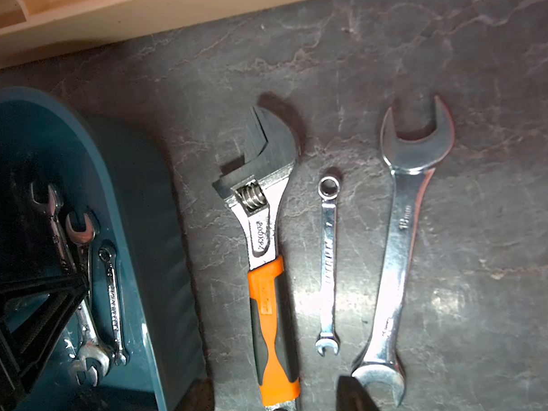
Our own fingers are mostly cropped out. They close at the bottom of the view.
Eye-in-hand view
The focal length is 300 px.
Q: What horizontal-and-vertical displacement aligns the gripper with the adjustable wrench at (x=250, y=190)?
(a) left by 1.4 cm; up by 2.5 cm
(b) left by 1.4 cm; down by 2.5 cm
A: (a) left by 1.4 cm; up by 2.5 cm
Q: With 8 cm more along my pointing direction, would I still be short of the adjustable wrench at (x=250, y=190)?
(a) No
(b) Yes
A: (b) Yes
Q: Distance between end-effector fingertips and the open-end wrench at (x=106, y=250)?
(a) 31.5 cm
(b) 19.0 cm
A: (b) 19.0 cm
